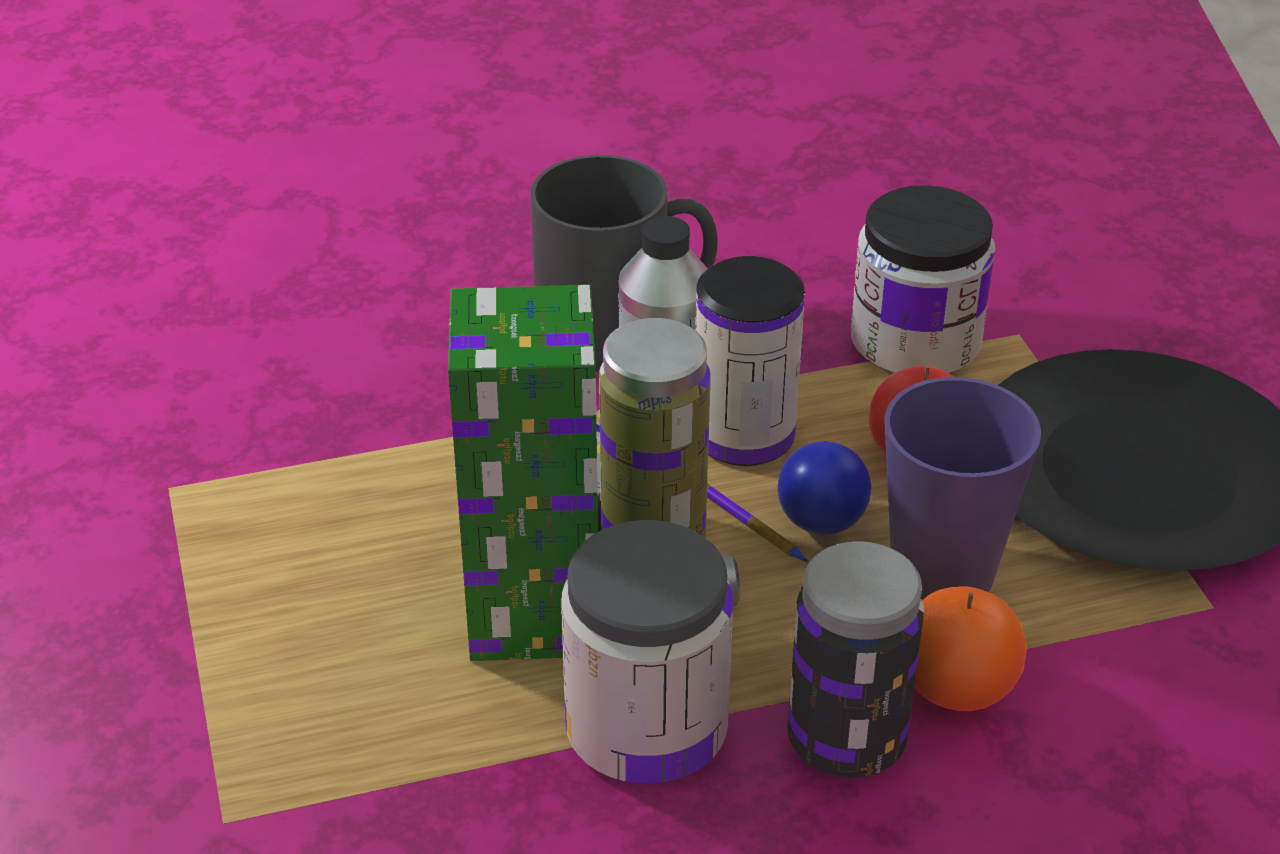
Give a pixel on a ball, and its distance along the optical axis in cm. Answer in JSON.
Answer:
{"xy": [824, 488], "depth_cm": 119.3}

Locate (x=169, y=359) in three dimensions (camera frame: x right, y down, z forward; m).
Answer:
(-0.319, -0.046, 1.363)

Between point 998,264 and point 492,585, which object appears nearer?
point 492,585

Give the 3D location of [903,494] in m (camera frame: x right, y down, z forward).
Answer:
(0.149, 0.038, 1.135)

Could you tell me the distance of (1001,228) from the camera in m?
1.485

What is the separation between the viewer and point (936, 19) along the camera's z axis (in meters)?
1.728

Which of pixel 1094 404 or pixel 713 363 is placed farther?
pixel 1094 404

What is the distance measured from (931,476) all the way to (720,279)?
0.201 meters

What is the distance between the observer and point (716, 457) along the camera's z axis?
1277 mm

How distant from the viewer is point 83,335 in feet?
4.538

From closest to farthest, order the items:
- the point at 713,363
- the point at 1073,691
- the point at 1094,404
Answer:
the point at 1073,691 < the point at 713,363 < the point at 1094,404

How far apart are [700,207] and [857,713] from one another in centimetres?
42.2

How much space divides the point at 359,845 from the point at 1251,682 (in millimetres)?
505

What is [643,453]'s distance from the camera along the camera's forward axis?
1.139 metres

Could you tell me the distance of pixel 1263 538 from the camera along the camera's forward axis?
3.960ft

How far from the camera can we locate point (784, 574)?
120.4 cm

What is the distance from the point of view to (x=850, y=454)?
1.207 m

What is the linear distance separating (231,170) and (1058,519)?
27.51 inches
